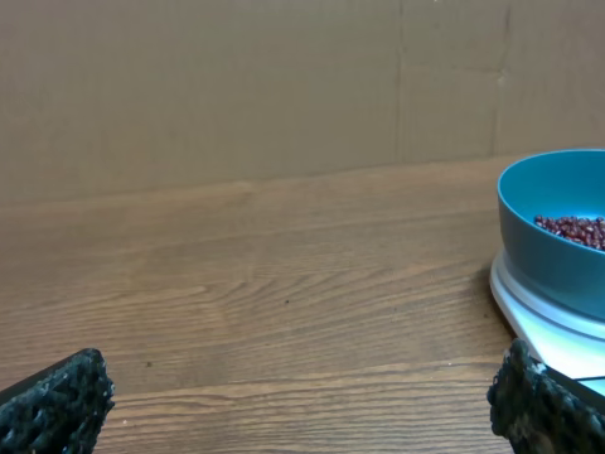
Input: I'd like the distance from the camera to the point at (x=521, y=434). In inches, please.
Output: 3.5 in
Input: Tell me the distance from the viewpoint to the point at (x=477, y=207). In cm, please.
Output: 48.4 cm
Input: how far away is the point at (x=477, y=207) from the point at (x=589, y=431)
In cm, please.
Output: 45.1 cm
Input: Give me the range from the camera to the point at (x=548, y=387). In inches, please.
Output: 3.1 in
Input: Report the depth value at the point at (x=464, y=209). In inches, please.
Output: 18.9 in
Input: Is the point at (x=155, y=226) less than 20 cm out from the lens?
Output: No
